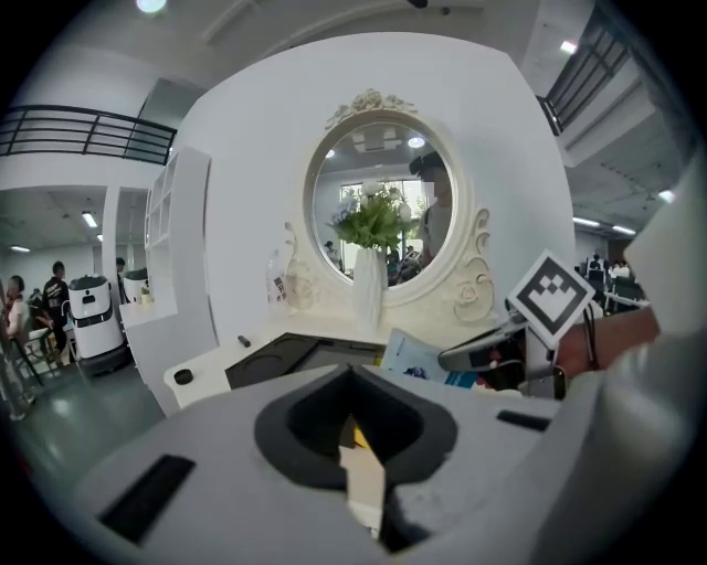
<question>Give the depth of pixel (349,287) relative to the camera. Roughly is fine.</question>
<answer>Maybe 0.49 metres.</answer>
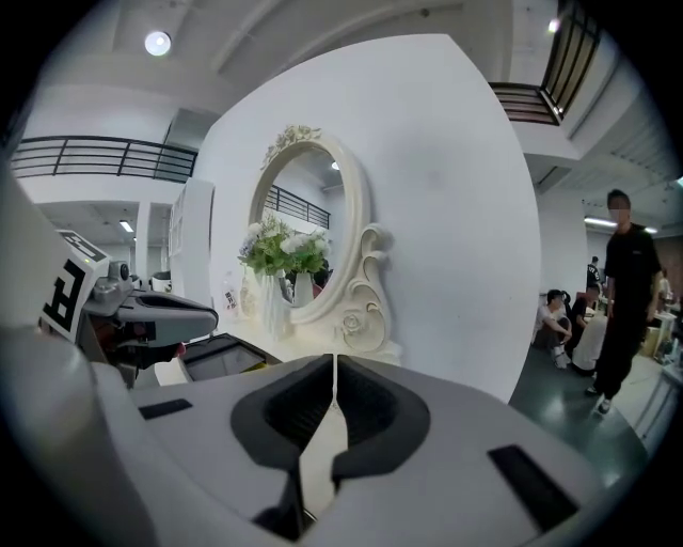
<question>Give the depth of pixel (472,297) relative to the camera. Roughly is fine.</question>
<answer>Maybe 0.29 metres.</answer>
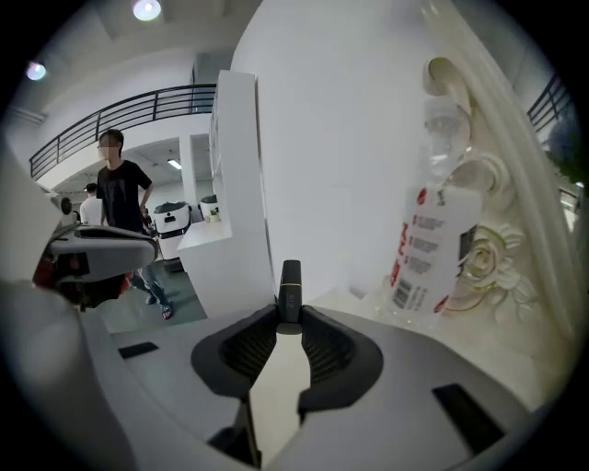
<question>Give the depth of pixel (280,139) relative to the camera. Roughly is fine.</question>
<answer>Maybe 0.56 metres.</answer>
